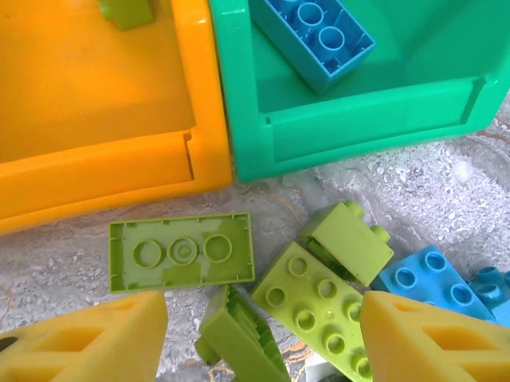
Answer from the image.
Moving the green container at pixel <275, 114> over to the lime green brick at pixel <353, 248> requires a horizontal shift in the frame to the right.
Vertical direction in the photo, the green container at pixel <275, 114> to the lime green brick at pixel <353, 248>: down.
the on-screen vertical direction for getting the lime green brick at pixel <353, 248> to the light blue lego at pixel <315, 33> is up
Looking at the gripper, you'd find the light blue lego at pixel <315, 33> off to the right in this shot.
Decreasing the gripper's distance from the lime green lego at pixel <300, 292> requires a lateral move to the right.
